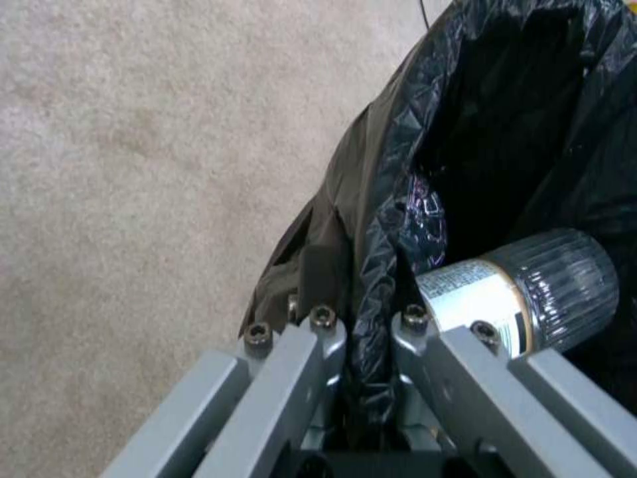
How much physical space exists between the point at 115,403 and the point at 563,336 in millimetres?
392

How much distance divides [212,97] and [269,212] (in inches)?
6.39

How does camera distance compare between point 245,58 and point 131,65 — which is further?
point 245,58

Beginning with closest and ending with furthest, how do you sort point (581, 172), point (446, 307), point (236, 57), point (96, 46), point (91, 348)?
point (446, 307), point (581, 172), point (91, 348), point (96, 46), point (236, 57)

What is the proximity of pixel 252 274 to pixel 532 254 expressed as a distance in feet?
1.181

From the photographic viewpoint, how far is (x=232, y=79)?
21.32 inches

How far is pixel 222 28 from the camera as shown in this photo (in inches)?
22.07

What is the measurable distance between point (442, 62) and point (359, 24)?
2.646 ft

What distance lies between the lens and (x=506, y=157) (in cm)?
18.8

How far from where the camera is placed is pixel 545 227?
20.4 centimetres

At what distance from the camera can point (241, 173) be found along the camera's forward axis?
1.641 ft

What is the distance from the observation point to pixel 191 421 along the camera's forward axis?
6.7 centimetres

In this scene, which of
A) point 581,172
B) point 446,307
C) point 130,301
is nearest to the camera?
point 446,307

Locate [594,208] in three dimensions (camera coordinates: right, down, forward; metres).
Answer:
(0.158, -0.013, 0.183)

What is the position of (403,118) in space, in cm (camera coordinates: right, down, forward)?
(2.7, -2.8, 10.1)

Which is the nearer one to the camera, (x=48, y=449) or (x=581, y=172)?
(x=581, y=172)

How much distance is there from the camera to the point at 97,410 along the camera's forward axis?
1.081 ft

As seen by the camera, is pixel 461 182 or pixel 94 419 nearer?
pixel 461 182

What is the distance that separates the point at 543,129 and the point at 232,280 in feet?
1.220

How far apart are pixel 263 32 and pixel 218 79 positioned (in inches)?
5.76

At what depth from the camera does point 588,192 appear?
0.600 feet

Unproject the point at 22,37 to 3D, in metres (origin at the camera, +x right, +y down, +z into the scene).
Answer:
(-0.351, -0.178, 0.384)

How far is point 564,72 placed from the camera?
0.491ft
